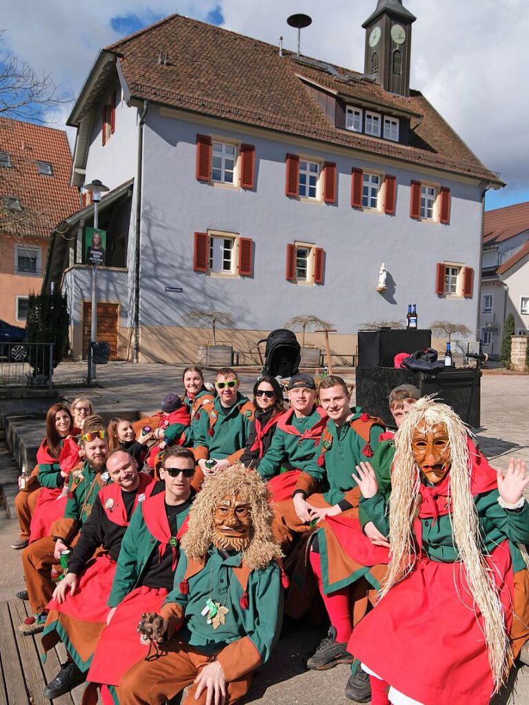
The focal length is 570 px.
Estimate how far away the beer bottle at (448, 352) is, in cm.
611.7
